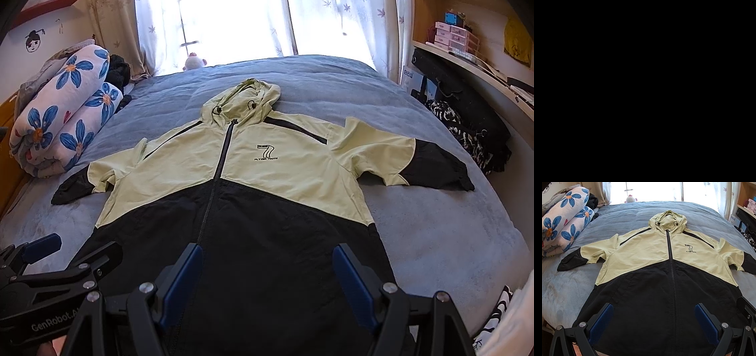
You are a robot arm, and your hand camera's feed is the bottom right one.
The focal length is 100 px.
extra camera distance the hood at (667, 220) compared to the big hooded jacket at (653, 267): 0.221 m
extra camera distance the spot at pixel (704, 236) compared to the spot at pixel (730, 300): 0.263 m
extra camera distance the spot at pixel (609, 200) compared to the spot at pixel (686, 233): 0.603 m
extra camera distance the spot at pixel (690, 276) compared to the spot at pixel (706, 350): 0.171 m
